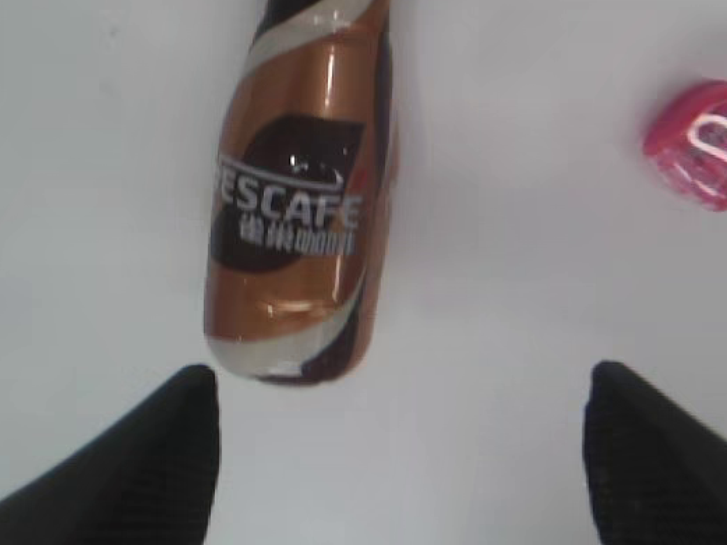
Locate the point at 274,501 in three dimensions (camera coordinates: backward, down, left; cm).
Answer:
(-30.8, 9.9, 3.9)

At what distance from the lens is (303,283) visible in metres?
0.206

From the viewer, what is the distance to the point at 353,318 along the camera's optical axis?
220 millimetres

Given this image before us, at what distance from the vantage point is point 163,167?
253 millimetres

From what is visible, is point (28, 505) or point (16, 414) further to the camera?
point (16, 414)

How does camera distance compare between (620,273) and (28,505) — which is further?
(620,273)

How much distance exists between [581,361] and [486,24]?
0.136m

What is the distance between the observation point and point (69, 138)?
252 mm

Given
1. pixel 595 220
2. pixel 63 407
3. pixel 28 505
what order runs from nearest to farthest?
pixel 28 505 < pixel 595 220 < pixel 63 407

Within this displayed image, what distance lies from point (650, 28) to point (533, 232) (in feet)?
0.263

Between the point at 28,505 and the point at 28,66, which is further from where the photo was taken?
the point at 28,66

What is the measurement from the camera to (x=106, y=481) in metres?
0.084

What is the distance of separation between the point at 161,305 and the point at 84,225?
0.042m

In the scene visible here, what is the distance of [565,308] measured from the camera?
26.5 centimetres

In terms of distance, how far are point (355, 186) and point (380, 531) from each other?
17.8cm

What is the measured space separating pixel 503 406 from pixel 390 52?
15.3cm

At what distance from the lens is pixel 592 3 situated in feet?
0.733

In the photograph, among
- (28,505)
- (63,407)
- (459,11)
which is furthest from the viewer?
(63,407)

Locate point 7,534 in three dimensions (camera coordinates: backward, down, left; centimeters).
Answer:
(-7.3, 2.7, 3.6)

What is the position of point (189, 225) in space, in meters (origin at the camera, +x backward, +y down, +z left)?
(-0.261, -0.018, 0.066)

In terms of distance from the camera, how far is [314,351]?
0.709 feet

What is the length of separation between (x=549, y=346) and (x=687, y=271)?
59 millimetres

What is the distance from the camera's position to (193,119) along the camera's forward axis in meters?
0.246
